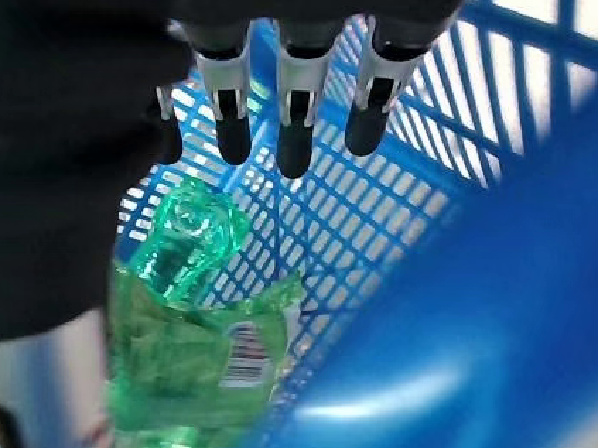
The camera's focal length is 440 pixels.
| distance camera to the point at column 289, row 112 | 17.4 centimetres. |
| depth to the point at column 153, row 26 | 6.1 centimetres. |
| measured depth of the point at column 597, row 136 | 16.0 centimetres. |
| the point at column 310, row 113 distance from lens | 17.6 centimetres. |
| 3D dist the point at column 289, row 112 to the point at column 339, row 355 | 11.5 centimetres. |
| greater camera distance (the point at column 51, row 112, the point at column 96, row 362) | The point at column 96, row 362. |
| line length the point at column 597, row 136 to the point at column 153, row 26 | 15.0 centimetres. |
